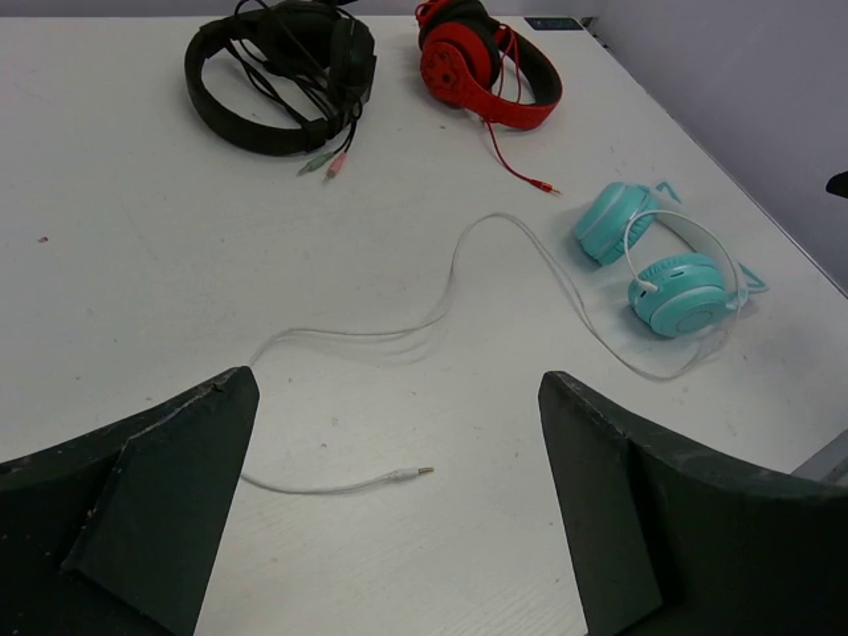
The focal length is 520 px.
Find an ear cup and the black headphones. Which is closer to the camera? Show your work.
Ear cup: pixel (690, 301), depth ≈ 45.7 cm
Black headphones: pixel (313, 45), depth ≈ 52.3 cm
Comparison: 45.7 < 52.3
Closer to the camera: ear cup
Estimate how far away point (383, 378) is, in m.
0.407
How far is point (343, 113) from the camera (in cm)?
50.4
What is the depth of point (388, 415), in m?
0.393
